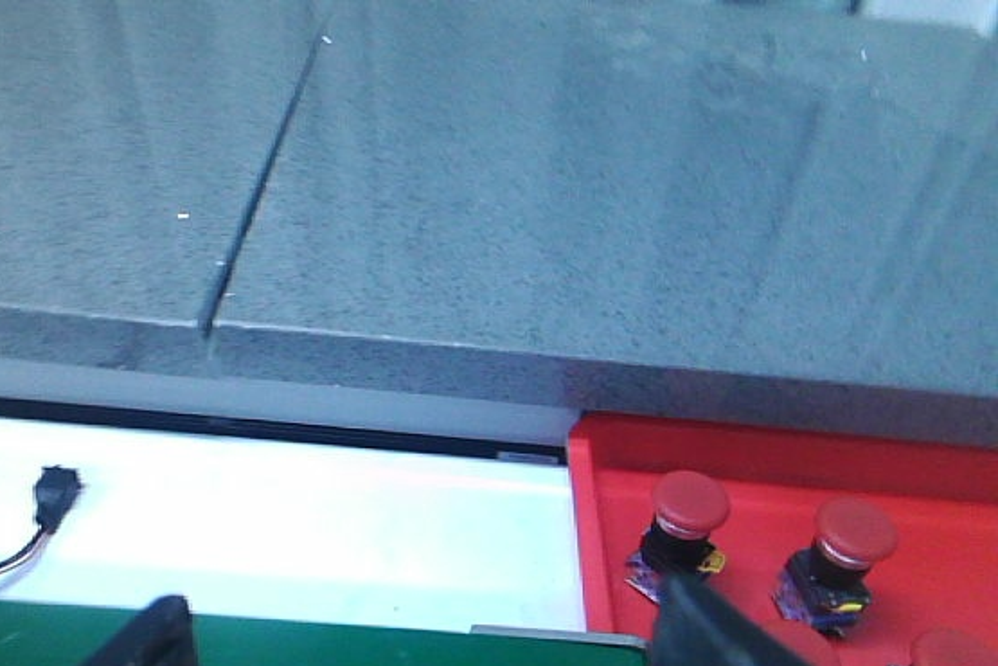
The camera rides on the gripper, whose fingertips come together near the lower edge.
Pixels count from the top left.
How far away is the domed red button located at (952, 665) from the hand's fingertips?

35.2cm

